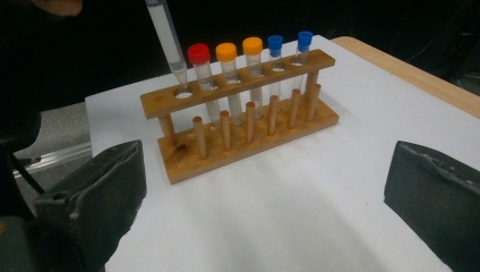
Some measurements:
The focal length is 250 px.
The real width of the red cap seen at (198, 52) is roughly 2.0 cm.
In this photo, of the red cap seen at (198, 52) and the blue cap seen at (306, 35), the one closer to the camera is the red cap.
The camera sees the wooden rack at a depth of 28.3 cm.
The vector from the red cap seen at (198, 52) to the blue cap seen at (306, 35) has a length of 13.1 cm.
